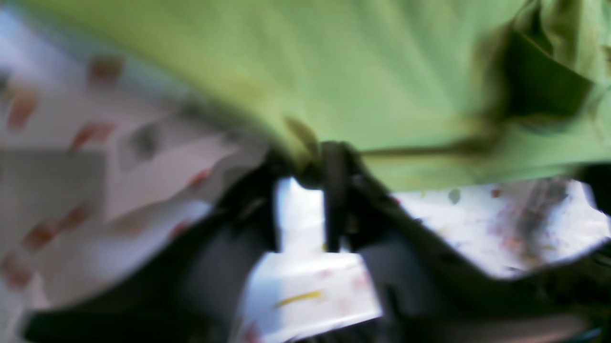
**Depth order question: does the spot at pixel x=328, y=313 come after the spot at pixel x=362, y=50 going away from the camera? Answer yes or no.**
Yes

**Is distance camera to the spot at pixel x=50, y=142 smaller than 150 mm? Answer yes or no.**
Yes

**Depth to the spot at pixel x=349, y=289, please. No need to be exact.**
150 mm

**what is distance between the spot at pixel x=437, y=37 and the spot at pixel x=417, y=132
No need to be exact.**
50 mm

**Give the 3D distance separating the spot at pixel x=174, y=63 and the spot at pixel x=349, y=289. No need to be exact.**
140 mm

